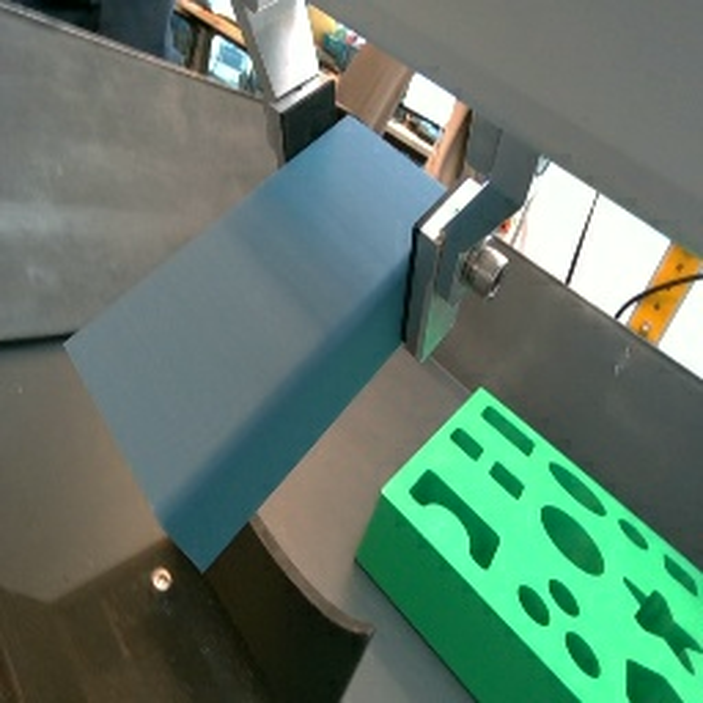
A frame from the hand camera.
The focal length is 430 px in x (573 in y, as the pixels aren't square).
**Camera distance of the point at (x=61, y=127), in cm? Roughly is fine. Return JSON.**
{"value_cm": 36}

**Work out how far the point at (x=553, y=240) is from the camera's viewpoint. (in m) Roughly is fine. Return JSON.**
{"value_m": 1.76}

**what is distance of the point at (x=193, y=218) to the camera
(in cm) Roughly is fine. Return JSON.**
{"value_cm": 44}

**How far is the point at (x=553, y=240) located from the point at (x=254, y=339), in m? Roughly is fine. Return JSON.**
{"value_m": 1.92}

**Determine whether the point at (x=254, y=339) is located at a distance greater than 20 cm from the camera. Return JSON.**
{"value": false}

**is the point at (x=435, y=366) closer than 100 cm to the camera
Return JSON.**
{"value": true}

